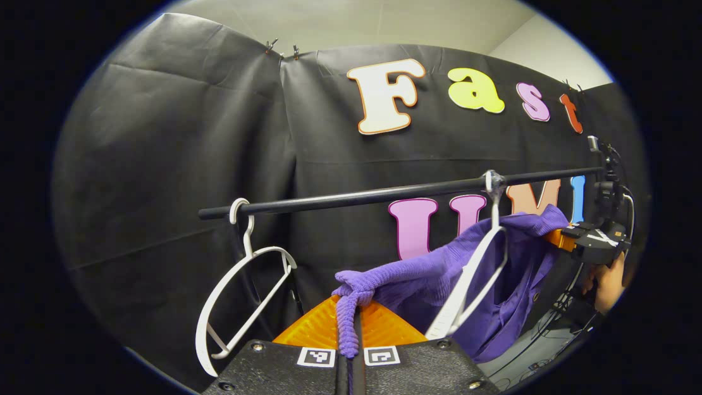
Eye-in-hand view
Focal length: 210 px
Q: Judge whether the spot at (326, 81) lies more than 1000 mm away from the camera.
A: nope
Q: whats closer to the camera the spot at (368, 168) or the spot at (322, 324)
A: the spot at (322, 324)
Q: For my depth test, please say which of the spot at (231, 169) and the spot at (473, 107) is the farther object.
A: the spot at (473, 107)
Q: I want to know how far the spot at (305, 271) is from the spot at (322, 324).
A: 574 mm
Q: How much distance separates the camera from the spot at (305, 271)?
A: 613 mm
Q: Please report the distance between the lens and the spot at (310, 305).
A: 612 mm
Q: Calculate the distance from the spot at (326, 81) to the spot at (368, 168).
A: 407 mm
